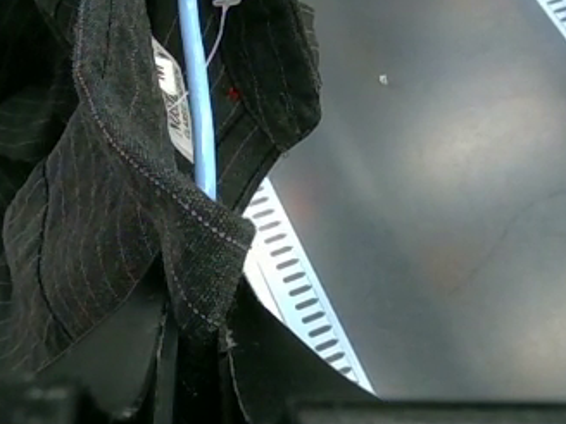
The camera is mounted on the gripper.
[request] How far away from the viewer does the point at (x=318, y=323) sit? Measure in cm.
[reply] approx. 51.4 cm
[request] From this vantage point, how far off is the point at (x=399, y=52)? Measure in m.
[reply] approx. 0.634 m
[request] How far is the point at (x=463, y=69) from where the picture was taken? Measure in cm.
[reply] approx. 64.3 cm
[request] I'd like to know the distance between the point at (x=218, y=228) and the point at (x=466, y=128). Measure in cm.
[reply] approx. 54.5 cm
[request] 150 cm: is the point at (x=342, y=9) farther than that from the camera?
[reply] no
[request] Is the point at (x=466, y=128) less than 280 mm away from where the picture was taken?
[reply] no
